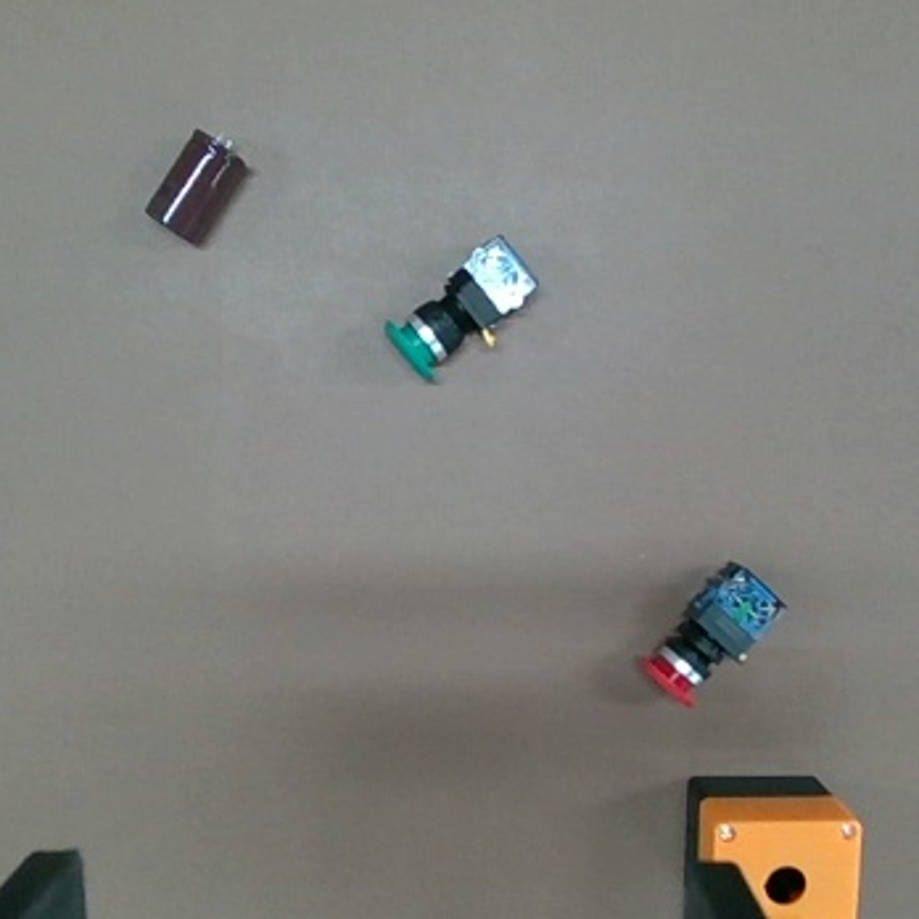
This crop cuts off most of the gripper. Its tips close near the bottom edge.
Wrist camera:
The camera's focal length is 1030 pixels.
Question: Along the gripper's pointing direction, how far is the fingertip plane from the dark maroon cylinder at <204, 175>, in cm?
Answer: 38.3 centimeters.

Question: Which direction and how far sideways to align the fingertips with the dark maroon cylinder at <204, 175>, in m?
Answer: 0.117 meters to the left.

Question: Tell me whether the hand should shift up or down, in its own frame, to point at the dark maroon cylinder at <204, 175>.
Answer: Up.

